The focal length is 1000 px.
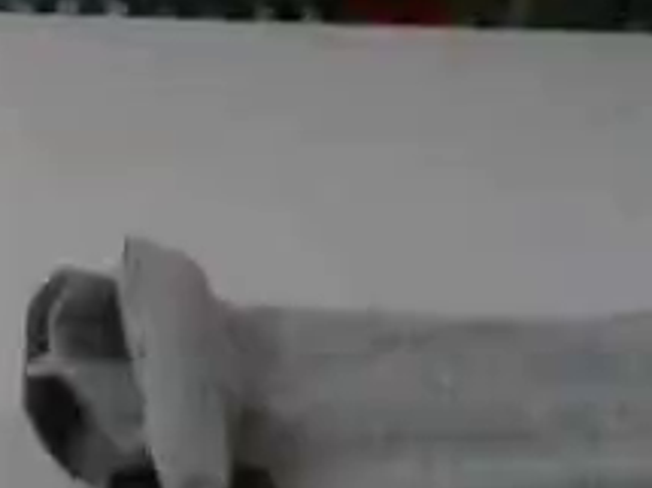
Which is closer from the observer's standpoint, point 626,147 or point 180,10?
point 626,147

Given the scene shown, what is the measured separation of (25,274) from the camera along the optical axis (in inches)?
12.38

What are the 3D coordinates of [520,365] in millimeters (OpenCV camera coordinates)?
(51, 33, 291)

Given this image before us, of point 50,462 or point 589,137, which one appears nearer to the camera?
point 50,462

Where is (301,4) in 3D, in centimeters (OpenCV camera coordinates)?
(-4.2, -36.0, 152.5)

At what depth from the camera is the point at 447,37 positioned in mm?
621

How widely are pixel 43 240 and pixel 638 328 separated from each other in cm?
18.9

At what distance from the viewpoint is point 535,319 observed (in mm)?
319

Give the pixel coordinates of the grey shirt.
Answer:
[171,353]

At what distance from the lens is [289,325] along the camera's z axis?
287mm

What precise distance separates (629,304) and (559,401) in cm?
7.4

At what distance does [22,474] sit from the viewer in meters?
0.228

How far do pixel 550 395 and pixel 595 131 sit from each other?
238mm

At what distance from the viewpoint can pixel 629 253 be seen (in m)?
0.376

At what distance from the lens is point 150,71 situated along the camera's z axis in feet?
1.694

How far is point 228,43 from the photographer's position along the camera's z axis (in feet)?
1.879

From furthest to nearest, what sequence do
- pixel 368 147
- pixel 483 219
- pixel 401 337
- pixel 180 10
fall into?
pixel 180 10 > pixel 368 147 > pixel 483 219 > pixel 401 337

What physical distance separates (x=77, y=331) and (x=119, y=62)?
1.065 feet
